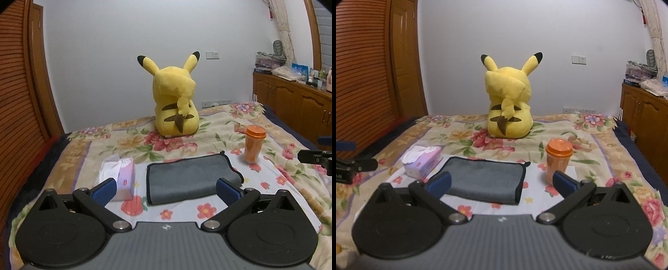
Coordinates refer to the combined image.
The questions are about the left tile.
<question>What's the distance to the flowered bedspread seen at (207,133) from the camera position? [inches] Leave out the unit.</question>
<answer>31.6</answer>
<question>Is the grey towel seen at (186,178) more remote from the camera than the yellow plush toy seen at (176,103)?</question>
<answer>no</answer>
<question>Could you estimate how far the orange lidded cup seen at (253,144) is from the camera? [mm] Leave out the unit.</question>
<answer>482</answer>
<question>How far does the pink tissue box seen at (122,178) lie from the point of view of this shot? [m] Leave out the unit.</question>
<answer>0.438</answer>
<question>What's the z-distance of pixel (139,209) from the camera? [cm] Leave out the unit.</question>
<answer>40.6</answer>
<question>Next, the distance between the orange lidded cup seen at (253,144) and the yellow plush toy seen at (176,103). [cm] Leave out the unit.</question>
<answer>41.5</answer>
